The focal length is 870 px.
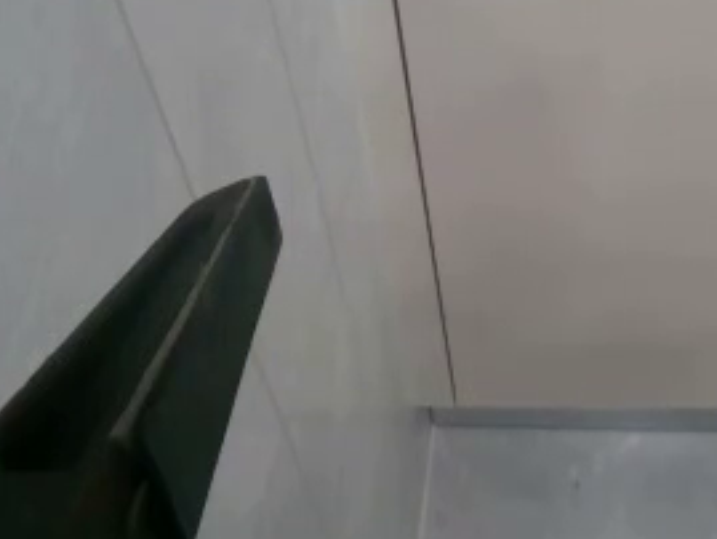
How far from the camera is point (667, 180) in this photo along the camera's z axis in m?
0.63

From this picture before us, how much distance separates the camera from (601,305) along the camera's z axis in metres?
0.73

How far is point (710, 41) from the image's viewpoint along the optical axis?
539 millimetres

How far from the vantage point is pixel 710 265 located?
68.1 centimetres

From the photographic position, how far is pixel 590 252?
0.69 metres

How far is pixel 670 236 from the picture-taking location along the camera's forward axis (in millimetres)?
666
